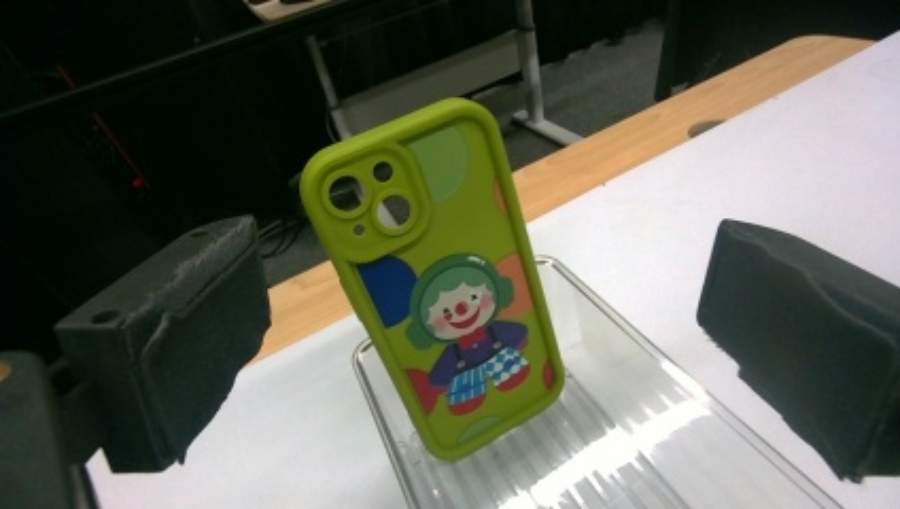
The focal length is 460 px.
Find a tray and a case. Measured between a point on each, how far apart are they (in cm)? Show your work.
Tray: pixel (637, 425), depth ~ 21.6 cm
Case: pixel (446, 276), depth ~ 18.4 cm
Gap across the image ~ 11.5 cm
Depth gap = 21.6 - 18.4 = 3.2 cm
Straight-line distance = sqrt(gap across the image**2 + depth gap**2) = sqrt(11.5**2 + 3.2**2) = 11.9 cm
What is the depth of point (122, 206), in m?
1.099
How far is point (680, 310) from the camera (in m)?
0.262
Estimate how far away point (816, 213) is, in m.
0.297
